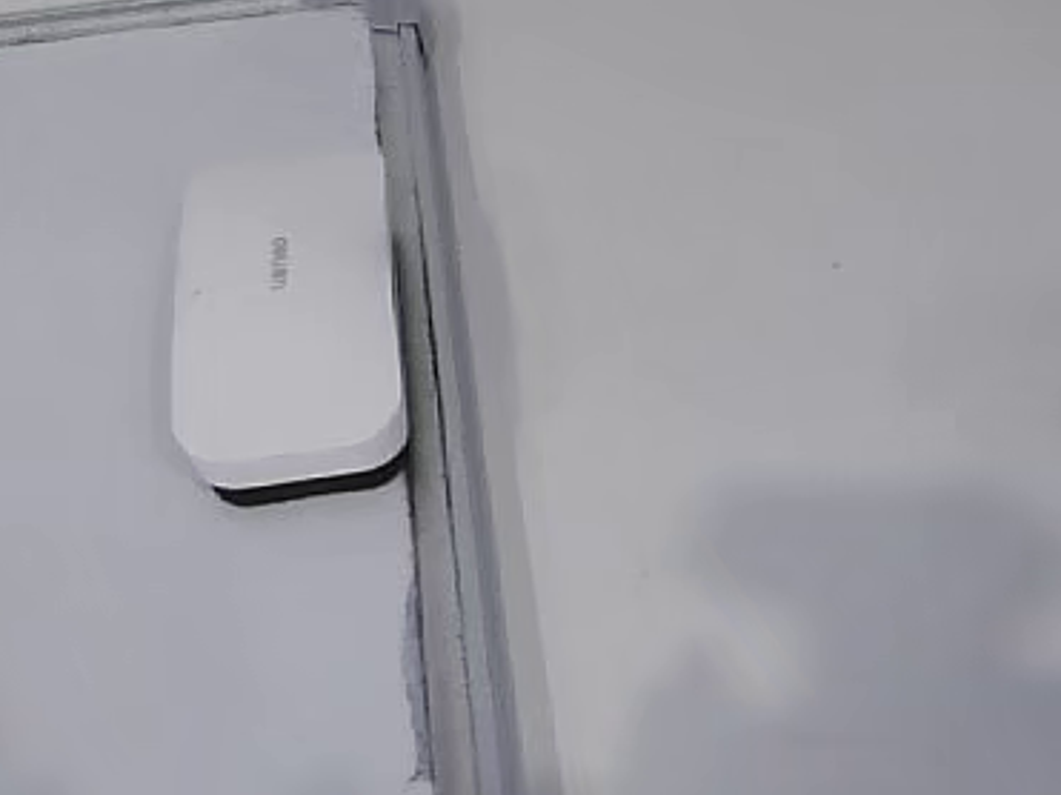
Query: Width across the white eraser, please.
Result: 6.0 cm
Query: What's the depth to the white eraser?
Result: 40.3 cm
